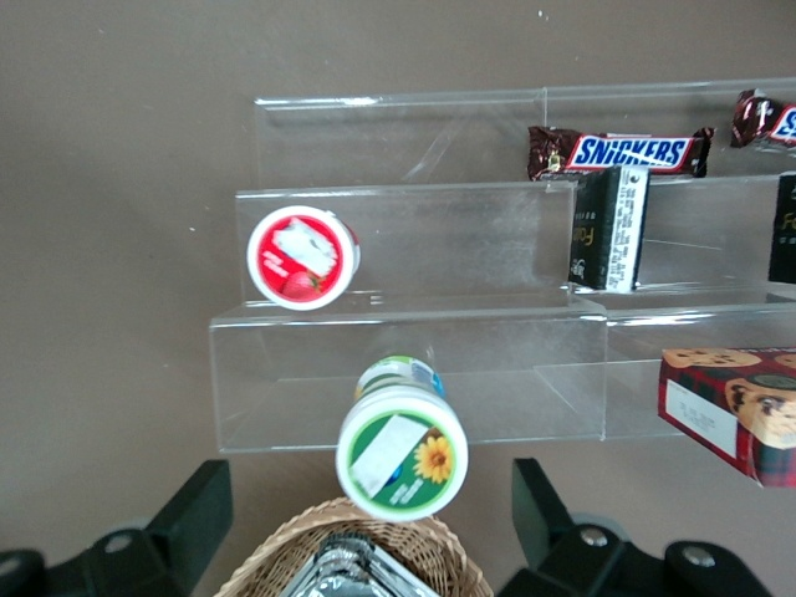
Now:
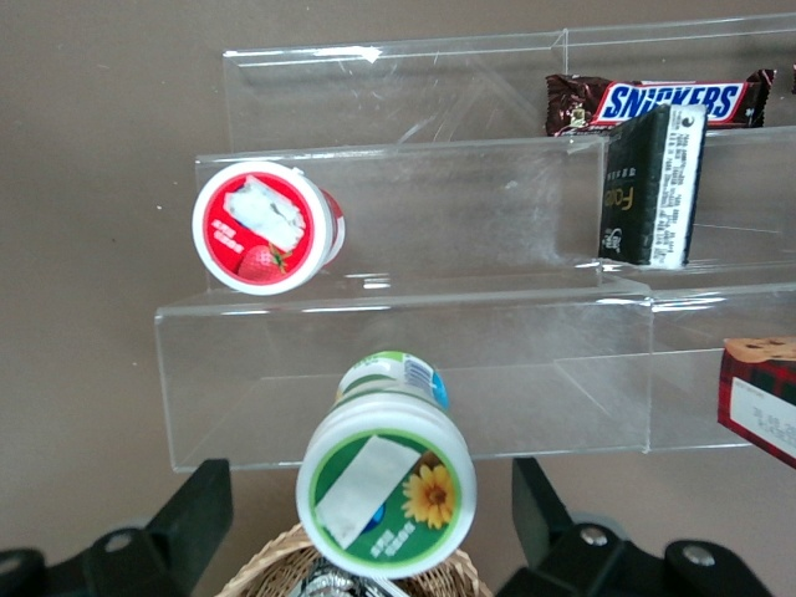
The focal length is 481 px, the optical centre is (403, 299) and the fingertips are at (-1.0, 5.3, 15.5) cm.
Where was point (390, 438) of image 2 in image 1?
[406, 417]
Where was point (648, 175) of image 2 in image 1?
[604, 220]
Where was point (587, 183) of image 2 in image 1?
[560, 220]
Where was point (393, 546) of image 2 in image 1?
[407, 496]
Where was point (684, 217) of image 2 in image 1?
[632, 252]
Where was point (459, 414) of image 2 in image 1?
[453, 408]
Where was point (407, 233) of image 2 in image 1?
[411, 258]
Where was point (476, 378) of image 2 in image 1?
[467, 379]
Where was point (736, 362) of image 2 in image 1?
[670, 367]
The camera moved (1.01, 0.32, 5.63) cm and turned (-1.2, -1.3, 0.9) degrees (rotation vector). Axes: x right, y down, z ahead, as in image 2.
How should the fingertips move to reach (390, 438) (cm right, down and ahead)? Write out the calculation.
Same point in image 1: (406, 417)
Lens distortion: small
Corrected for the turn = (406, 417) rotated by (1.2, 1.3, -0.9) degrees = (419, 406)
Shift in y = 406 - 438 = -32 px
Pixels from centre = 406 - 299 = 107 px
Depth = (focal length * move down - pixels from centre * move ahead) / shift = (481 * 0.32 - 107 * 5.63) / (-32) = (153.92 - 602.41) / (-32) = -448.49 / (-32) = 14.0 cm
Right of the camera = (x - centre x) * depth / focal length = (390 - 403) * 14.0 / 481 = -0.4 cm
Down from the camera = (y - centre y) * depth / focal length = (438 - 299) * 14.0 / 481 = 4.0 cm
From the fingertips = (right, down, depth) - fingertips = (-0.4, 4.0, 14.0) - (-1.0, 5.3, 15.5) = (0.6, -1.3, -1.5) cm
If I closed now, would that point be between the fingertips? maybe
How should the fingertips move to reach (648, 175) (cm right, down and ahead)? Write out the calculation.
Same point in image 1: (604, 220)
Lens distortion: small
Corrected for the turn = (604, 220) rotated by (1.2, 1.3, -0.9) degrees = (616, 206)
Shift in x = 616 - 648 = -32 px
Pixels from centre = 616 - 403 = 213 px
Depth = (focal length * move right - pixels from centre * move ahead) / shift = (481 * 1.01 - 213 * 5.63) / (-32) = (485.81 - 1199.19) / (-32) = -713.38 / (-32) = 22.3 cm
Right of the camera ~ 11.5 cm
Down from the camera ~ -5.8 cm
From the fingertips = (right, down, depth) - fingertips = (11.5, -5.8, 22.3) - (-1.0, 5.3, 15.5) = (12.5, -11.1, 6.8) cm
If I closed now, would that point be between the fingertips? no
